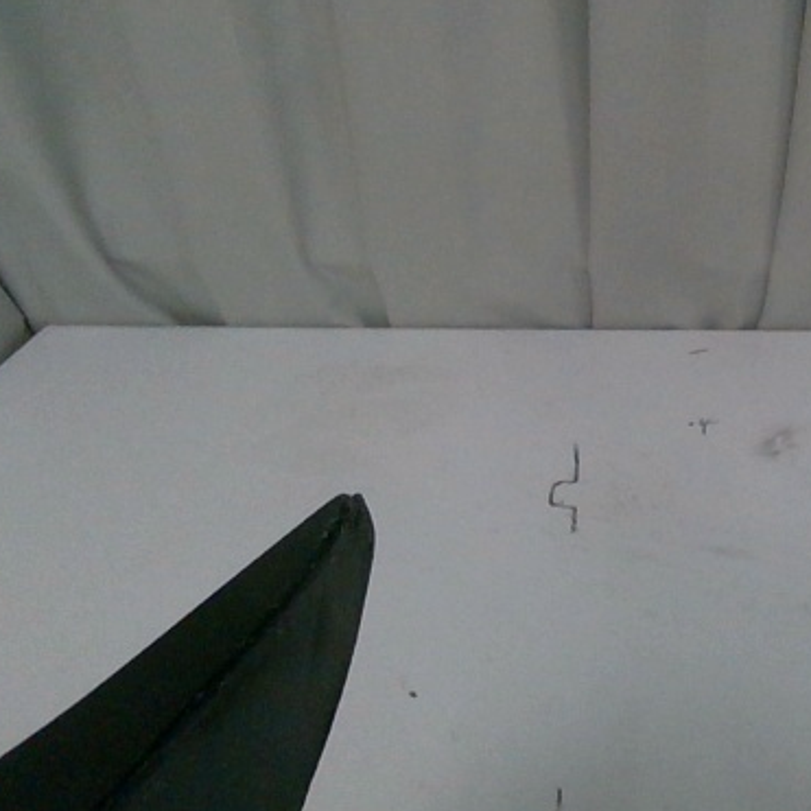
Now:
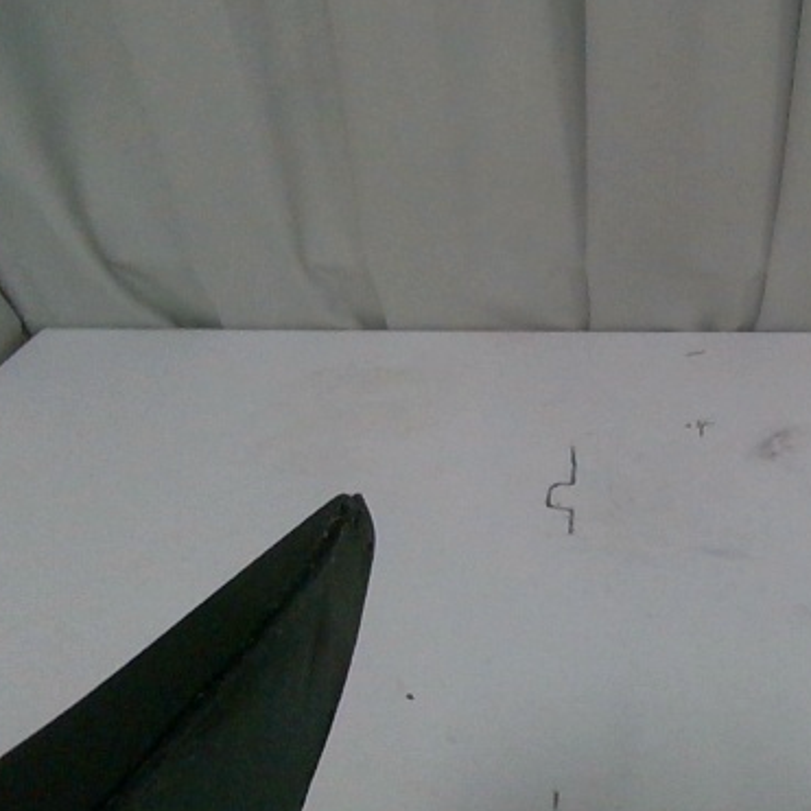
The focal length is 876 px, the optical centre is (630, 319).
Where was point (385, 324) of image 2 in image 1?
[388, 322]
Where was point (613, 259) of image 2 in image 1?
[616, 257]
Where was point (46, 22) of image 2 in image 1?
[50, 20]
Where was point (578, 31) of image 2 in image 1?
[581, 29]
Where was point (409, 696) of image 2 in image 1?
[412, 693]
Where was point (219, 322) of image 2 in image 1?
[222, 319]
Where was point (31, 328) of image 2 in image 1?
[34, 325]
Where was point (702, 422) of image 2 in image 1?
[705, 421]
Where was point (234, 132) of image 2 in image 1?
[238, 129]
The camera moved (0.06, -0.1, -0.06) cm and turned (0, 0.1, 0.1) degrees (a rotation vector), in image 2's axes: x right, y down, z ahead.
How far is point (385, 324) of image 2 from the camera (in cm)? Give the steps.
Same point in image 1: (388, 322)
Lens distortion: small
With the camera's turn undone = (388, 322) rotated by (0, -0.1, -0.1) degrees = (386, 322)
Parallax in y = 322 - 324 = -2 px, too small to triangulate
Estimated depth: about 62.7 cm
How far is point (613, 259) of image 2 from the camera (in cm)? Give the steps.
Same point in image 1: (616, 257)
Lens distortion: small
With the camera's turn undone = (616, 257) rotated by (0, -0.1, -0.1) degrees = (614, 257)
Parallax in y = 257 - 259 = -2 px, too small to triangulate
Estimated depth: about 57.6 cm
